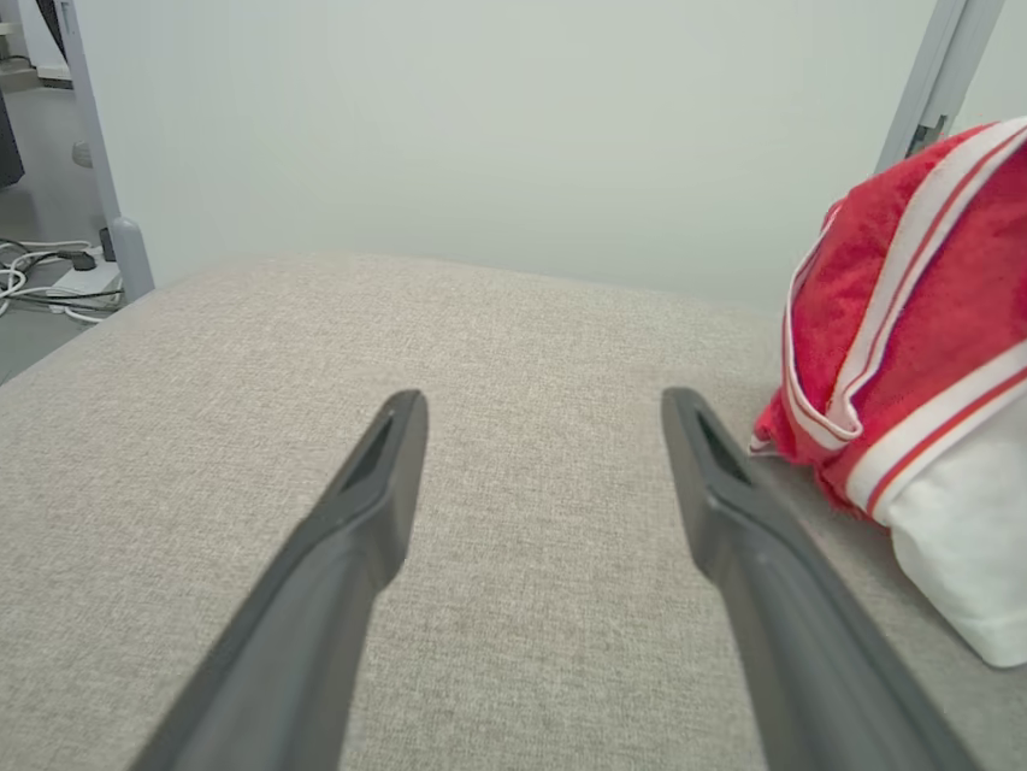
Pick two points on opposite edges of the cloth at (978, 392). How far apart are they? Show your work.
True size ≈ 18.4 cm
Edge pixels: (961, 634), (997, 123)
Size in pixels = √((997 − 961)² + (634 − 123)²) = 512 px
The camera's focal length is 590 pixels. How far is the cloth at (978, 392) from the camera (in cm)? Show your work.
Depth = focal length × true size ÷ size in pixels = 590 × 18.4 ÷ 512 = 21.2 cm
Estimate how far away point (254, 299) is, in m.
0.402
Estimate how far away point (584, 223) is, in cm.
74.9
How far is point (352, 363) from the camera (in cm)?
33.4
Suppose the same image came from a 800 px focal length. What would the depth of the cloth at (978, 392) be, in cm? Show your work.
Depth = focal length × true size ÷ size in pixels = 800 × 18.4 ÷ 512 = 28.7 cm
